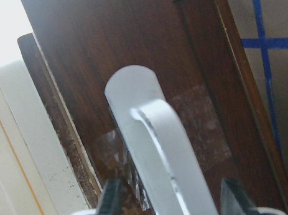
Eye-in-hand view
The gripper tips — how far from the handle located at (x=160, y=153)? Approx. 4.0 centimetres
